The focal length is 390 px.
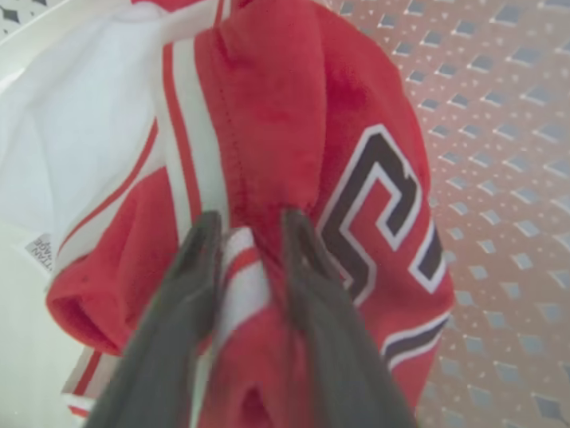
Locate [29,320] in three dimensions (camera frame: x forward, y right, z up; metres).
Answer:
(0.203, -0.136, -0.057)

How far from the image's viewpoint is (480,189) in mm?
178

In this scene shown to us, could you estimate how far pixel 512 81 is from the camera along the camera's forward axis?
13.8cm

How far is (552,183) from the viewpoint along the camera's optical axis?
14.6 centimetres

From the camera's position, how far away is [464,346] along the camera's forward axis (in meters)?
0.17

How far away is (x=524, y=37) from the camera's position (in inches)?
4.92

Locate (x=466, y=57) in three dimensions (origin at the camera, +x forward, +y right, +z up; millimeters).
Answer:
(148, 67, 59)

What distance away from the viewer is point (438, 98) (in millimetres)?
173

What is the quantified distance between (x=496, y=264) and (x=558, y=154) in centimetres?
5.5

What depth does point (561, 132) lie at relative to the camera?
0.13 m

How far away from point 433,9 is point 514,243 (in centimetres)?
9.8

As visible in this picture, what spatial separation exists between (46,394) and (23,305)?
0.164ft

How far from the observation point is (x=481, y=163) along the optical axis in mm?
172

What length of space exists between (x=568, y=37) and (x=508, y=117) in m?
0.04

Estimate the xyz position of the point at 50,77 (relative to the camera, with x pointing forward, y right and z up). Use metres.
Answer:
(0.155, -0.098, 0.057)

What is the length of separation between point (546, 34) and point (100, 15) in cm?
16.4

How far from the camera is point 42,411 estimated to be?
0.20 metres

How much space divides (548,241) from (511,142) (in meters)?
0.04
